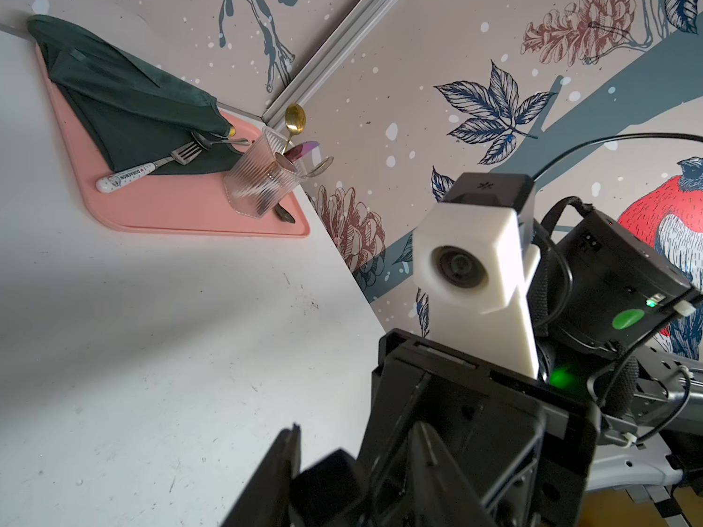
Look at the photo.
Query: Which is farther from the spot the photo was taken from, pixel x=562, y=487 or pixel x=151, y=255? Format: JSON
Result: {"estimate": "pixel x=151, y=255"}
Query: How far into the scene is pixel x=35, y=119, counting from the camera in centimetres? No need to be exact. Format: JSON
Result: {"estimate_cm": 34}
Query: So is pixel x=462, y=507 further from the camera than 4.9 cm, would you say? Format: JSON
Result: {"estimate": true}
